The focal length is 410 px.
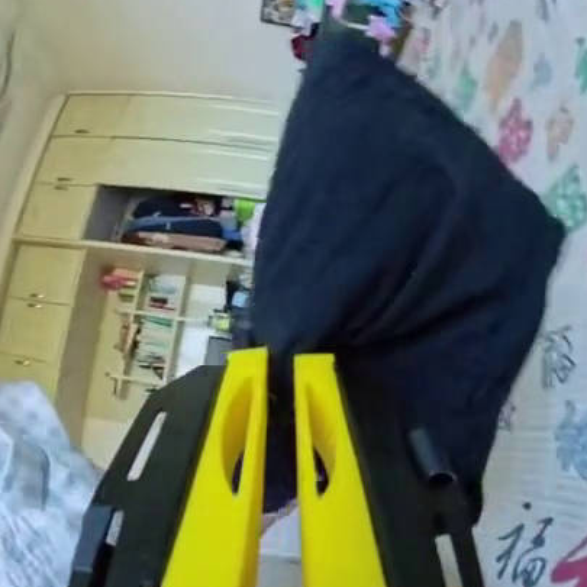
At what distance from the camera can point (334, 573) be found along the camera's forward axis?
5.6 centimetres

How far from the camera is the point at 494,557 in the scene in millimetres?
415

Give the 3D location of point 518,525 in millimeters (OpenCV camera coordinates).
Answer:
(284, 273, 406)

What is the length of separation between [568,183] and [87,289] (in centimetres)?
304.0

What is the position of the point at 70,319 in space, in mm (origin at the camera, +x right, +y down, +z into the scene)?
(-1581, 141, 2638)

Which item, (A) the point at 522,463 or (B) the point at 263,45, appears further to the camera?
(B) the point at 263,45

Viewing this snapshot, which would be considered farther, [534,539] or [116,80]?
[116,80]

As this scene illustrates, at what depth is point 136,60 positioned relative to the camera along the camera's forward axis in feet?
8.941

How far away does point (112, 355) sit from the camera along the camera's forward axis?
3.056 m

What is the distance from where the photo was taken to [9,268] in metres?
2.608

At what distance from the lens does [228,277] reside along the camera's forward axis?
2.977 meters

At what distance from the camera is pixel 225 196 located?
2.835 meters

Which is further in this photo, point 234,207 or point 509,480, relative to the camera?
point 234,207

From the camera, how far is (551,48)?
1.674 feet

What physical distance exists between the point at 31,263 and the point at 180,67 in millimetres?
1818

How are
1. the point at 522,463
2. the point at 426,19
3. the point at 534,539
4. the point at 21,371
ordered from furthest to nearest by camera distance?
the point at 21,371, the point at 426,19, the point at 522,463, the point at 534,539

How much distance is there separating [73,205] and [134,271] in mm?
720

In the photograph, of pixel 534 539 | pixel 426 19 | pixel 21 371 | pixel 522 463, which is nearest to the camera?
pixel 534 539

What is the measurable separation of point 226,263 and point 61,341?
4.219 ft

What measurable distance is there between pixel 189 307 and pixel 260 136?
1414mm

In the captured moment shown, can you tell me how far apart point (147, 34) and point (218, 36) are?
506 mm

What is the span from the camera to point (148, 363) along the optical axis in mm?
3013

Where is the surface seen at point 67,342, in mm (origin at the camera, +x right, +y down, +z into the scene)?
(-1611, 306, 2628)
